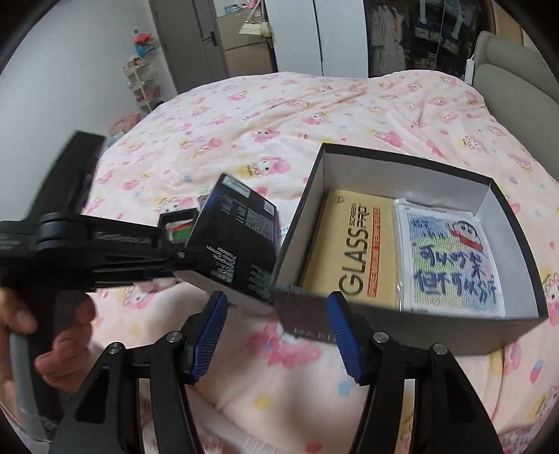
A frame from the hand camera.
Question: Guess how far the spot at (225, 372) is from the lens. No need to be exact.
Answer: 194 mm

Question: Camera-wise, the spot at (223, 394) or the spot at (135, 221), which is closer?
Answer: the spot at (223, 394)

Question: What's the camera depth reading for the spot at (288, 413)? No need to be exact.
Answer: 162 mm

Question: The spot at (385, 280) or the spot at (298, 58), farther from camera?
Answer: the spot at (298, 58)

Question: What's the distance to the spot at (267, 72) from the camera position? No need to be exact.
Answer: 1509 mm

